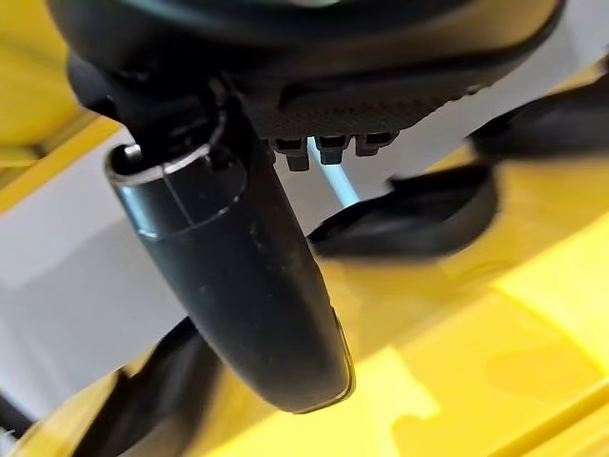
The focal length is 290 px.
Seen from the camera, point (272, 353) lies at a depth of 76 mm.
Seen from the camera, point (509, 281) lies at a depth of 199 mm.
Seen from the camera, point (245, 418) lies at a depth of 242 mm.
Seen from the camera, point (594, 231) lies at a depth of 192 mm.
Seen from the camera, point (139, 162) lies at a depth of 56 mm.
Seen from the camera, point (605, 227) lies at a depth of 189 mm.
